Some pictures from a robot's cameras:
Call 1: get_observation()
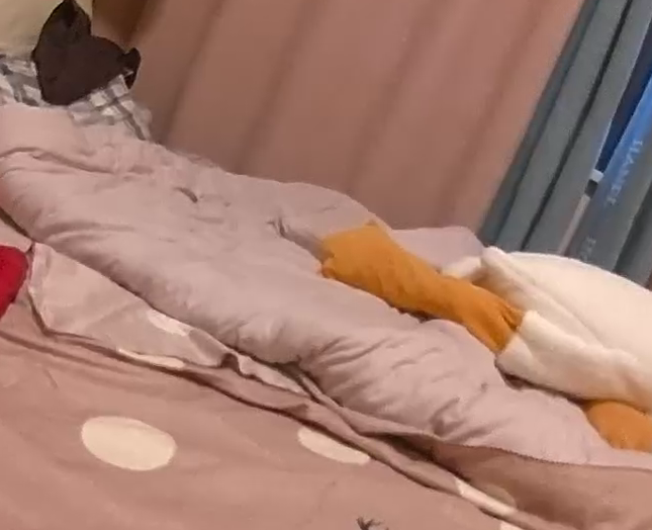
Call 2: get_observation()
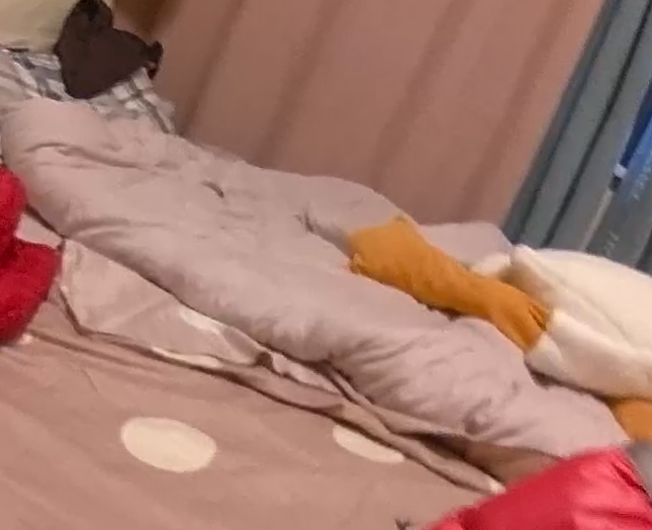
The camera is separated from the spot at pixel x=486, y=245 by ninety-six centimetres.
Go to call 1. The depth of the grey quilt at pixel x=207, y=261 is seventy-three centimetres.
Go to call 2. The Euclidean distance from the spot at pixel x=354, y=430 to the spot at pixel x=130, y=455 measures twenty-two centimetres.
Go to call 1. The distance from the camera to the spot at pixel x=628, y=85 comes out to one hundred twenty-five centimetres.
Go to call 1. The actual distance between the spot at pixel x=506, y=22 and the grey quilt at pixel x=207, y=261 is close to ninety-nine centimetres.
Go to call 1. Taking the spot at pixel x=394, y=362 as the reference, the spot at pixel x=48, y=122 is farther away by twenty-eight centimetres.
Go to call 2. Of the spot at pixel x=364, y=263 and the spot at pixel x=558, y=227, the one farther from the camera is the spot at pixel x=558, y=227.
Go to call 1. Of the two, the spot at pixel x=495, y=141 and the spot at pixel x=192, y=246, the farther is the spot at pixel x=495, y=141.
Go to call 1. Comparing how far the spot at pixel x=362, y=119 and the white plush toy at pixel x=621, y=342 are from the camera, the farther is the spot at pixel x=362, y=119.
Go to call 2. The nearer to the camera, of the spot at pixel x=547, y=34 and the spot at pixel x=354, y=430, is the spot at pixel x=354, y=430.
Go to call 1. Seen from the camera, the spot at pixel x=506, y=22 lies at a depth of one hundred thirty-three centimetres.
